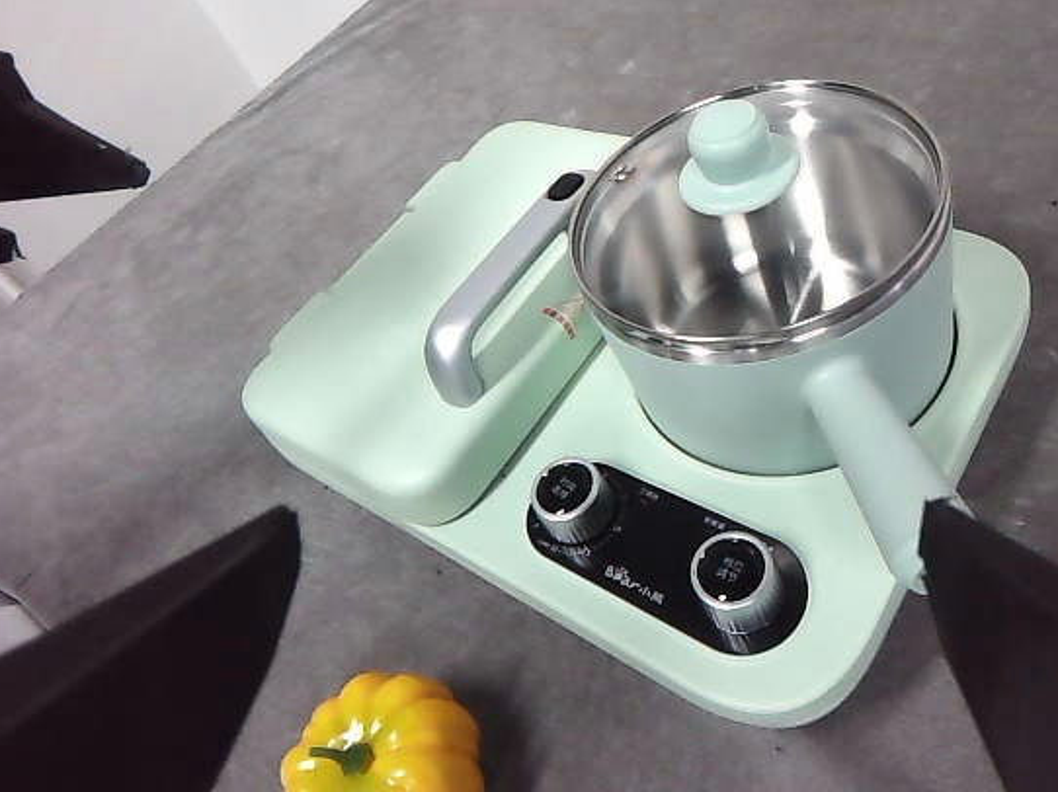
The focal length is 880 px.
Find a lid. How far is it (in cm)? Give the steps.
Location: (773, 211)
Edges: (583, 286), (940, 154)
Size in pixels = sqrt((940 - 583)**2 + (286 - 154)**2) = 381 px
Real size ~ 15.3 cm
Distance = focal length * real size / size in pixels = 880 * 15.3 / 381 = 35.3 cm
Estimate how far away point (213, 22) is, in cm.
151.6
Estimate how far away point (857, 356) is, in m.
0.326
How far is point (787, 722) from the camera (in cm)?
32.3
